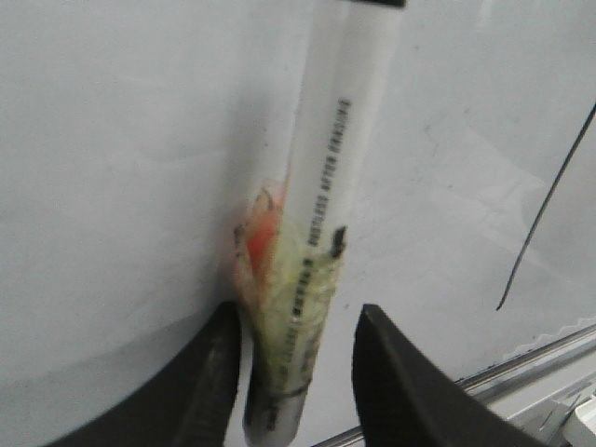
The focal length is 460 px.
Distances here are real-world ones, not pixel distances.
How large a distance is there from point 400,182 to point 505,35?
0.049 m

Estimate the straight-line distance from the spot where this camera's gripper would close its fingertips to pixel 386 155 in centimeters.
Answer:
5.4

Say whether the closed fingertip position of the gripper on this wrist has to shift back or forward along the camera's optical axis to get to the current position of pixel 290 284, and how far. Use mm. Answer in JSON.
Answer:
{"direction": "back", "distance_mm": 20}

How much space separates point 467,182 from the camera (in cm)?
15.3

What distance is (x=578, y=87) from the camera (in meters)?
0.160

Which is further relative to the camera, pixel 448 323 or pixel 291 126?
pixel 448 323

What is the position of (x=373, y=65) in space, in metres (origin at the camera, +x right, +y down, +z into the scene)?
(0.013, -0.024, 0.078)

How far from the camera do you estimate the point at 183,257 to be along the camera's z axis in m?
0.108

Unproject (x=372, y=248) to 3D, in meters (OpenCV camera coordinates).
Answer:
(0.023, 0.013, 0.143)

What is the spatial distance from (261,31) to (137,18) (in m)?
0.024

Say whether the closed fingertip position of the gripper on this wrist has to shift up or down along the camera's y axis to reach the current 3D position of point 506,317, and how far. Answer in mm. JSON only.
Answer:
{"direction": "down", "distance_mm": 20}

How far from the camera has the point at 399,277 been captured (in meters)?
0.159

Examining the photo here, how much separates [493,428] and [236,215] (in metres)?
0.068

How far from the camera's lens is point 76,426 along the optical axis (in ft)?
0.208

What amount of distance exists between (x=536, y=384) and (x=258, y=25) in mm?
319

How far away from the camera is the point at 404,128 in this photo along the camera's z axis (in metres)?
0.126

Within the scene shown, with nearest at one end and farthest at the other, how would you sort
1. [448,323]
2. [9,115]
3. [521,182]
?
[9,115] < [521,182] < [448,323]

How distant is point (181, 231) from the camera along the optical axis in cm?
10.5

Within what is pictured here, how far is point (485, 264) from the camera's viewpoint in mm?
186

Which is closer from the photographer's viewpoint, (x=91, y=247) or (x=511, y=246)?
(x=91, y=247)

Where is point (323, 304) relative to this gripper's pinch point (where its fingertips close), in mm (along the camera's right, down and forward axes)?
(6, -11, -16)

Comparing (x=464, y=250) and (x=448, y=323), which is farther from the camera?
(x=448, y=323)

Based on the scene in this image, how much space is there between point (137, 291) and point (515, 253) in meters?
0.156

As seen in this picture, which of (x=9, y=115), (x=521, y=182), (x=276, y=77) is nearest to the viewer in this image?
(x=9, y=115)

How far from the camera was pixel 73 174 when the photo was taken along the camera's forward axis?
8.7 centimetres

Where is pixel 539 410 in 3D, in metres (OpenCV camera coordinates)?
(0.163, 0.139, 0.313)

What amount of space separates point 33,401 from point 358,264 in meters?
0.092
